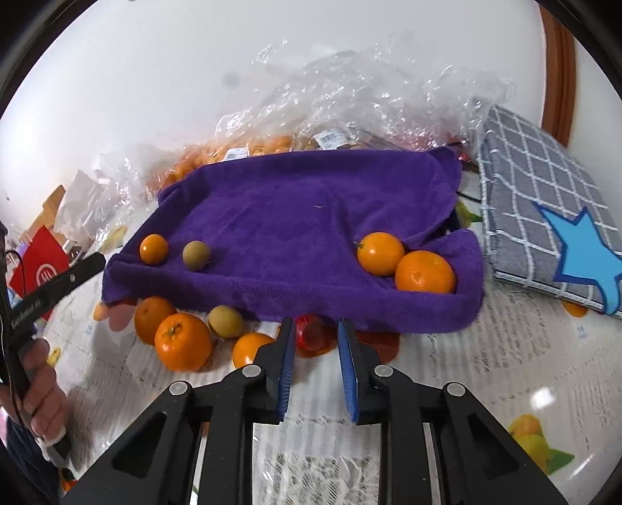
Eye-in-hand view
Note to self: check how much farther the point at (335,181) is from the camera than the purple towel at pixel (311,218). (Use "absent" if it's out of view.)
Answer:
3.9 cm
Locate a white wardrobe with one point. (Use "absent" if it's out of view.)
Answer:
absent
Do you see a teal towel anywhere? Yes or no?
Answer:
No
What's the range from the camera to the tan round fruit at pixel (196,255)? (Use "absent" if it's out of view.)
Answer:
19.9 cm
